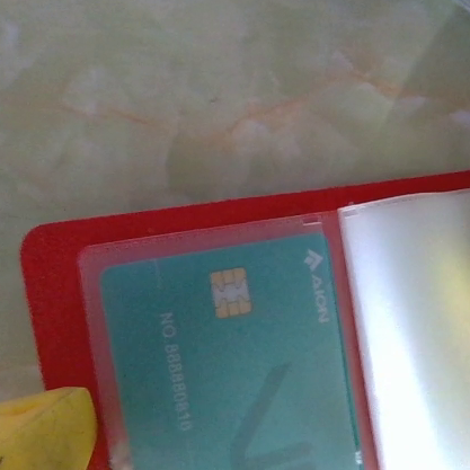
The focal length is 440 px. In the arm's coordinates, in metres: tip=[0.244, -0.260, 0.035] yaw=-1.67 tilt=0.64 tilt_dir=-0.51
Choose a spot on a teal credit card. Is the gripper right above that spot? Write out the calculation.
Teal credit card: at (229, 364)
Where the gripper would land: (291, 373)
Gap right in the picture ≈ -0.015 m
Gap up in the picture ≈ 0.002 m
Picture right, in the arm's axes = (cos(yaw), sin(yaw)) = (cos(-1.67), sin(-1.67)) = (-0.099, -0.995)
Picture up, in the arm's axes = (-sin(yaw), cos(yaw)) = (0.995, -0.099)
Move = gap right × picture right + gap up × picture up = -0.015 × (-0.099, -0.995) + 0.002 × (0.995, -0.099) = (0.003, 0.015) m
Goal = tip + move = (0.244, -0.260) + (0.003, 0.015) = (0.247, -0.245) m
Distance to move = √(0.003² + 0.015²) = 0.015 m
Lined up (within 0.02 m)? 0.015 < 0.02, so yes
